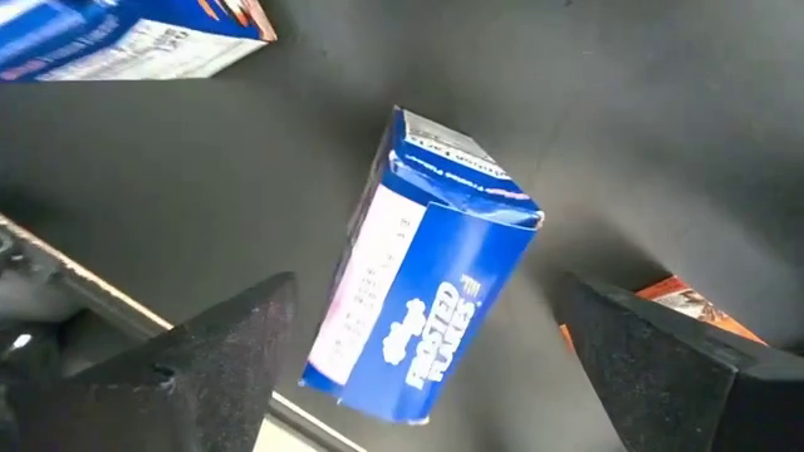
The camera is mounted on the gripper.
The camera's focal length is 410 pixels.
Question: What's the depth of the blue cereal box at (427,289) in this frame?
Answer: 10.1 centimetres

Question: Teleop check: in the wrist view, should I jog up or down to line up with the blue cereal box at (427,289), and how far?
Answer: up: 0.5 centimetres

